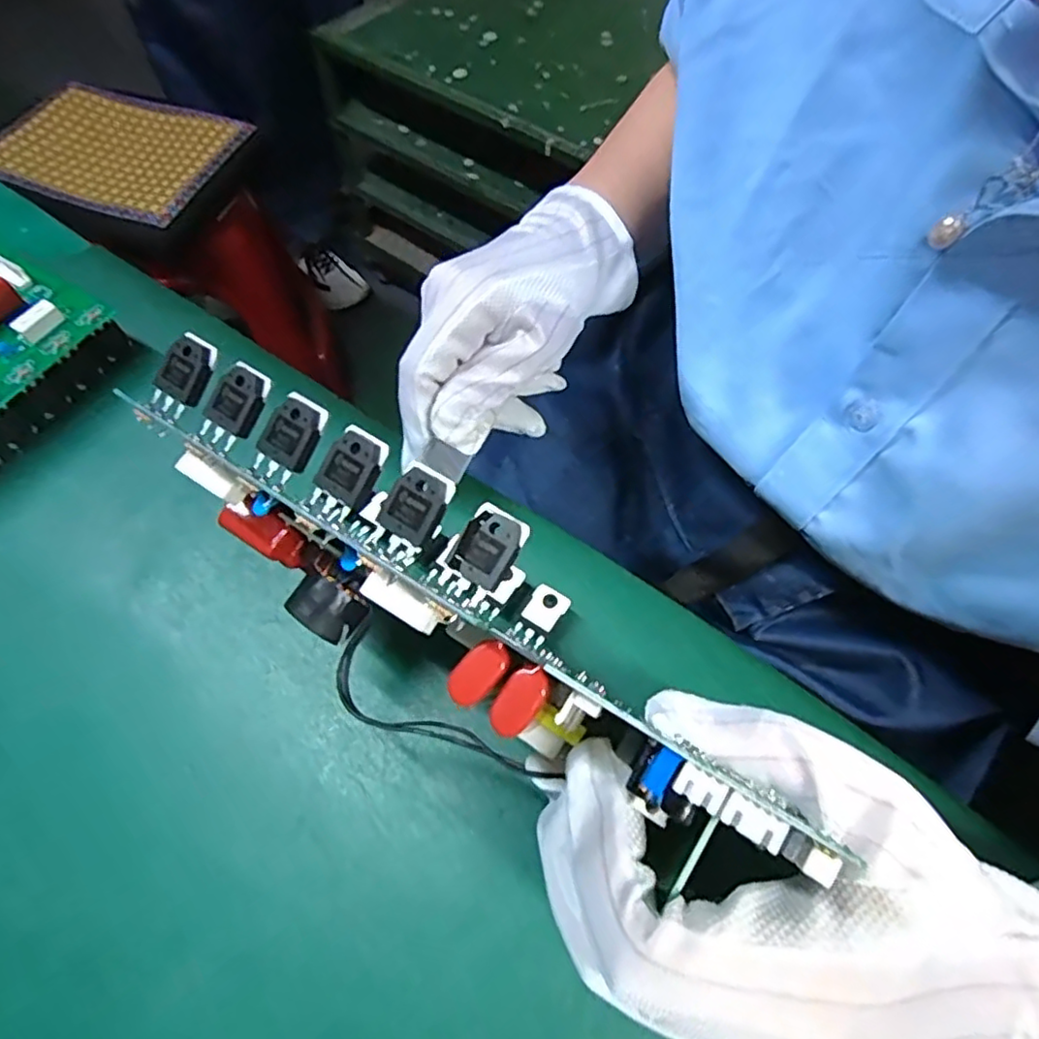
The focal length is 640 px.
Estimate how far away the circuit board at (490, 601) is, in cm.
19.5
